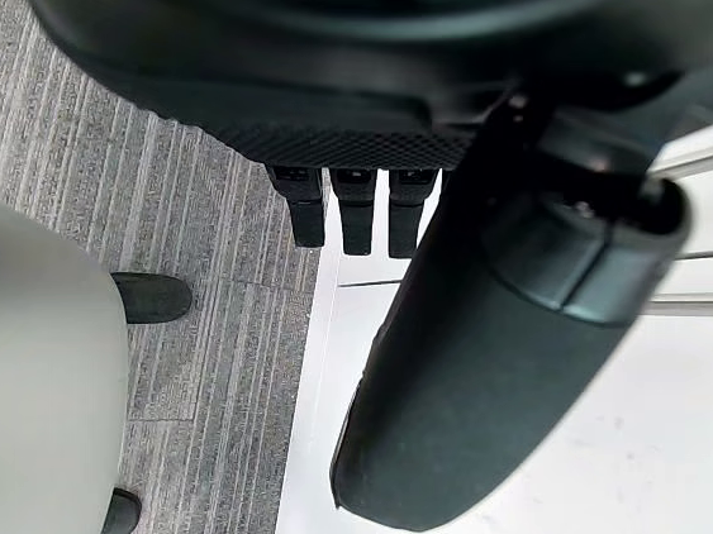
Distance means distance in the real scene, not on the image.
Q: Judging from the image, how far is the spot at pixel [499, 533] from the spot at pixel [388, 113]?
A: ~27.9 cm
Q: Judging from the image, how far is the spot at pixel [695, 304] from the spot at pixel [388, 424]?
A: ~18.0 cm
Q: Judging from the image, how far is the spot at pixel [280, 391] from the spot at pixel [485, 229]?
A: ~64.3 cm
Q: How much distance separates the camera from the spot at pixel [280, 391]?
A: ~63.3 cm
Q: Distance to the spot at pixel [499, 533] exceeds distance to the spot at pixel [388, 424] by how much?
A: ~17.5 cm
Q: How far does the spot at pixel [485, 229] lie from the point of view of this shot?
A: ~4.4 cm
